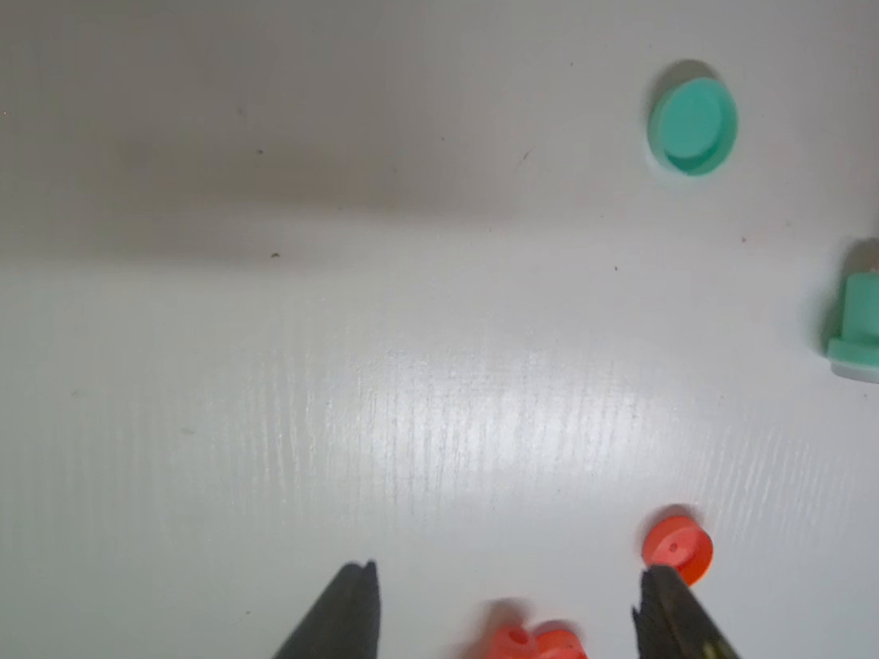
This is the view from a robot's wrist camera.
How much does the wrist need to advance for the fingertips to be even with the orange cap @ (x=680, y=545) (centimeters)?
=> ~8.1 cm
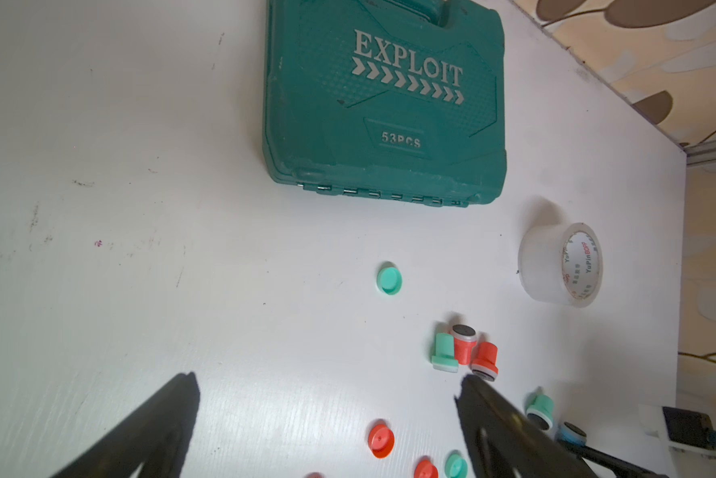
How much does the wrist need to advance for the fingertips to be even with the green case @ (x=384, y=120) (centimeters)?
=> ~18.0 cm
